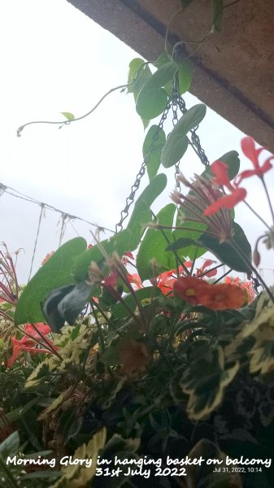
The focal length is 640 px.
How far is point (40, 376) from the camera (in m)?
0.641
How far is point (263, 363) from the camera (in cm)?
47.1
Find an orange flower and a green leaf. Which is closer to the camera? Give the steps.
Orange flower: pixel (210, 294), depth ~ 51.9 cm
Green leaf: pixel (48, 281), depth ~ 61.5 cm
Depths: 51.9 < 61.5
Closer to the camera: orange flower
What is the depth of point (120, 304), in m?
0.632
